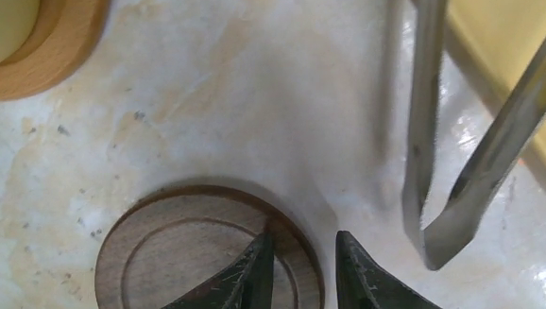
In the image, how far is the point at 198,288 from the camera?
0.308 feet

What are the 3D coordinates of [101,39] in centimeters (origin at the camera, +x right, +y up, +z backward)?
(-5.8, 3.9, -14.9)

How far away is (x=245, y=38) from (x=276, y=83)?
0.059ft

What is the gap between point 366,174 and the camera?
147 mm

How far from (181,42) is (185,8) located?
1.1cm

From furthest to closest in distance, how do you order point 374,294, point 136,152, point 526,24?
point 136,152
point 526,24
point 374,294

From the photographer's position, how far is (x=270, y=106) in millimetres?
146

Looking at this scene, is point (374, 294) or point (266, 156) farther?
point (266, 156)

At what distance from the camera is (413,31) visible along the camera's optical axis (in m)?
0.135

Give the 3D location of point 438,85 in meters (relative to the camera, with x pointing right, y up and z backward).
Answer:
(0.052, 0.022, -0.125)

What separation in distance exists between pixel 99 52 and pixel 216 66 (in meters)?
0.041

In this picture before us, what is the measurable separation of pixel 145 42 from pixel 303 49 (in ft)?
0.177

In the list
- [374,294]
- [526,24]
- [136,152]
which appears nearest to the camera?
[374,294]

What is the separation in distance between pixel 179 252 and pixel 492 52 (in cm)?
13.2

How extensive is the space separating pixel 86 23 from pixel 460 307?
0.171 meters

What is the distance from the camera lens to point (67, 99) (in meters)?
0.155

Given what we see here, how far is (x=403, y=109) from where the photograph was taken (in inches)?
5.54

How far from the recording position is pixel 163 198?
15.4 centimetres

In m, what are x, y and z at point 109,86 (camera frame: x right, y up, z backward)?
(-0.057, 0.024, -0.152)

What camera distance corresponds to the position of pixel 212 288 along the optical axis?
0.092 metres

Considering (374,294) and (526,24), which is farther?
(526,24)

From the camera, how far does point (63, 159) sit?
0.526 ft
